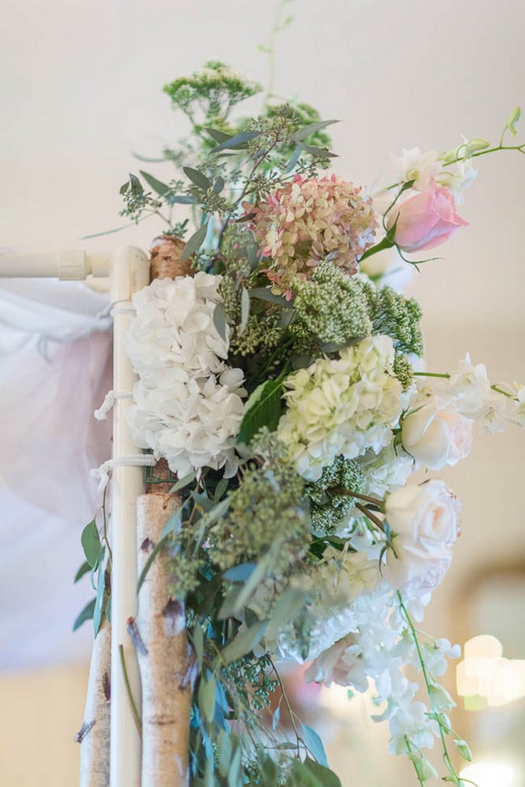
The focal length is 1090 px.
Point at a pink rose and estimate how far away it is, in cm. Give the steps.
Location: (426, 219)
Edge pixels: (395, 239), (454, 200)
Apparent size = √((454 − 395)² + (239 − 200)²) = 71 px
True size ≈ 6.3 cm
Depth = focal length × true size ÷ apparent size = 1090 × 6.3 ÷ 71 = 96.7 cm
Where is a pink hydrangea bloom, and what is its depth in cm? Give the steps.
Location: (312, 228)
Edge pixels: (262, 244), (371, 207)
Apparent size = √((371 − 262)² + (244 − 207)²) = 115 px
True size ≈ 10.0 cm
Depth = focal length × true size ÷ apparent size = 1090 × 10.0 ÷ 115 = 94.8 cm
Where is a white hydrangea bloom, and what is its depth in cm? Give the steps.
Location: (184, 377)
Edge pixels: (168, 278), (195, 469)
Apparent size = √((195 − 168)² + (469 − 278)²) = 193 px
True size ≈ 16.3 cm
Depth = focal length × true size ÷ apparent size = 1090 × 16.3 ÷ 193 = 92.1 cm
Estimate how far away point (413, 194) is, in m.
0.989
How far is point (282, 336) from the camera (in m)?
0.948
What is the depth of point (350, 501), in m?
0.943
